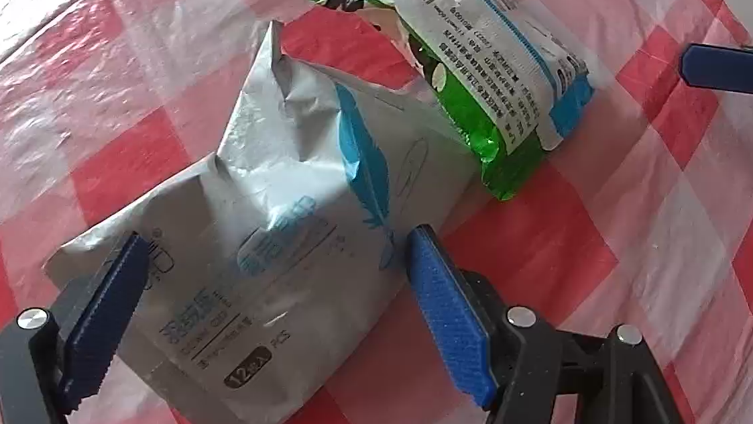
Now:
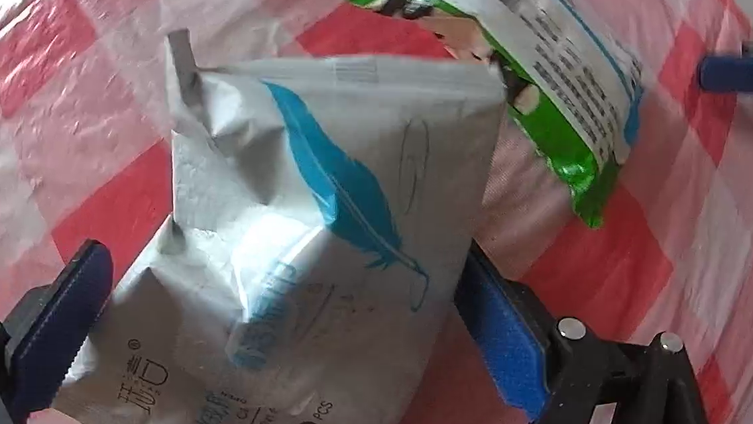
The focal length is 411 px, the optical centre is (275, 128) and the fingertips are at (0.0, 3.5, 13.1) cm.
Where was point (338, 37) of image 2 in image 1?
[305, 33]
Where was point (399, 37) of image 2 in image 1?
[353, 32]
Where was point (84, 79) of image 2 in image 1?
[112, 60]
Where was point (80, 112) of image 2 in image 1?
[105, 85]
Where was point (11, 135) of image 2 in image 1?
[50, 101]
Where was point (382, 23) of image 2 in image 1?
[341, 21]
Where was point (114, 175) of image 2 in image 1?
[124, 131]
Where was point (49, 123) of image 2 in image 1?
[81, 92]
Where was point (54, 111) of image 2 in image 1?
[86, 84]
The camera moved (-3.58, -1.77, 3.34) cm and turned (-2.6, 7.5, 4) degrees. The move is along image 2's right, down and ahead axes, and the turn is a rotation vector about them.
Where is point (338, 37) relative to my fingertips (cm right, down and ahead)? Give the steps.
Match in image 1: (305, 33)
Lens distortion: small
Corrected for the turn = (305, 33) rotated by (2.6, -7.5, -4) degrees = (244, 13)
Shift in x = 244 - 338 = -94 px
Pixels from centre = 244 - 275 = -31 px
Depth = (focal length * move right - pixels from centre * move ahead) / shift = (411 * (-3.58) - (-31) * 3.34) / (-94) = (-1471.38 - (-103.54)) / (-94) = -1367.84 / (-94) = 14.6 cm
Right of the camera = (x - centre x) * depth / focal length = (338 - 275) * 14.6 / 411 = 2.2 cm
Down from the camera = (y - centre y) * depth / focal length = (37 - 128) * 14.6 / 411 = -3.2 cm
Offset = (right, down, depth) - fingertips = (2.2, -3.2, 14.6) - (0.0, 3.5, 13.1) = (2.2, -6.7, 1.5) cm
Between the fingers? no
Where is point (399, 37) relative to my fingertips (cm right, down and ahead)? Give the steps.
Match in image 1: (353, 32)
Lens distortion: small
Corrected for the turn = (353, 32) rotated by (2.6, -7.5, -4) degrees = (291, 10)
Shift in x = 291 - 399 = -108 px
Pixels from centre = 291 - 275 = 16 px
Depth = (focal length * move right - pixels from centre * move ahead) / shift = (411 * (-3.58) - 16 * 3.34) / (-108) = (-1471.38 - 53.44) / (-108) = -1524.82 / (-108) = 14.1 cm
Right of the camera ~ 4.5 cm
Down from the camera ~ -3.3 cm
Offset = (right, down, depth) - fingertips = (4.5, -3.3, 14.1) - (0.0, 3.5, 13.1) = (4.5, -6.8, 1.0) cm
Between the fingers? no
